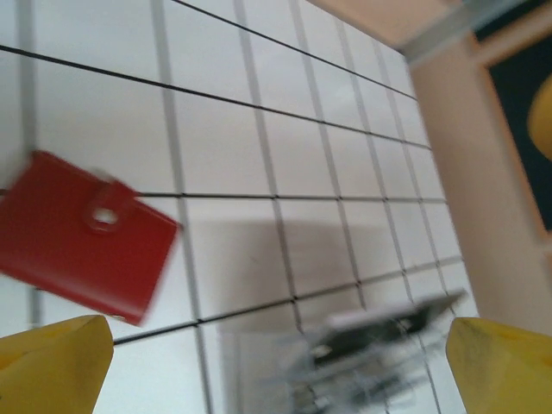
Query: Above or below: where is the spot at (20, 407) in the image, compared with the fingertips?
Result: below
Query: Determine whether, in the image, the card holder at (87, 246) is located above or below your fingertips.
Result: above
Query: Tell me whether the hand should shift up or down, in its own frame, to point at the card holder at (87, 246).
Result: down
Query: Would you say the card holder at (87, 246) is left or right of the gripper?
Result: left
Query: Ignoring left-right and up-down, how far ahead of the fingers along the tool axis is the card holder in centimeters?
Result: 10.6 centimeters
